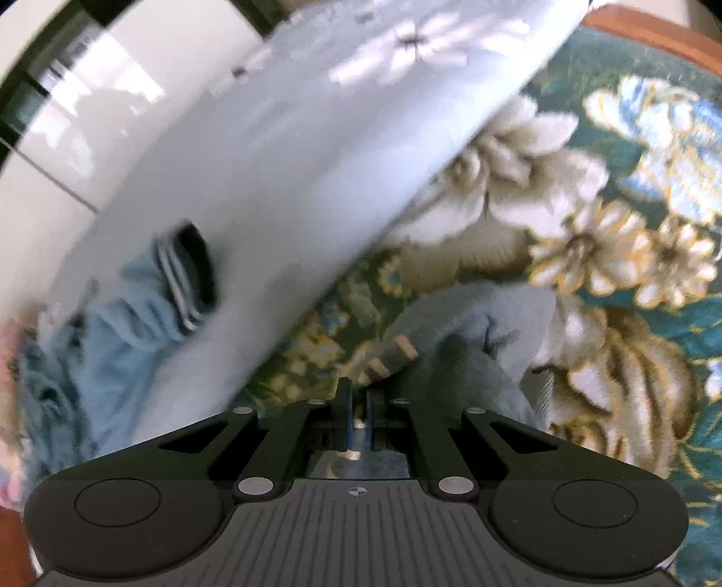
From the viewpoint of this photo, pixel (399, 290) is 25.3 cm away.
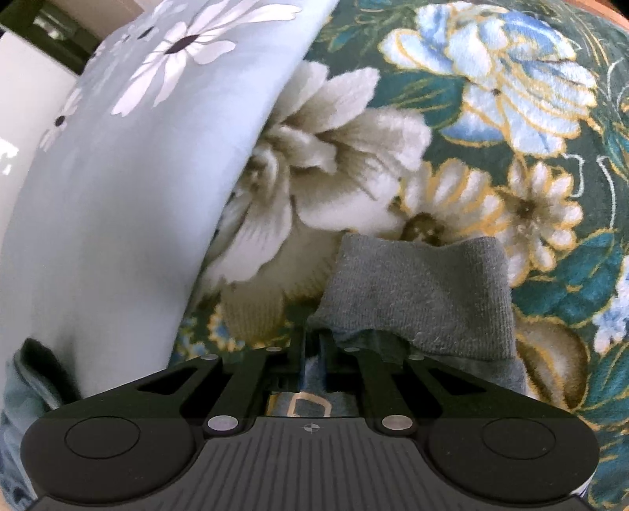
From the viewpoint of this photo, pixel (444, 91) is 17.0 cm away.
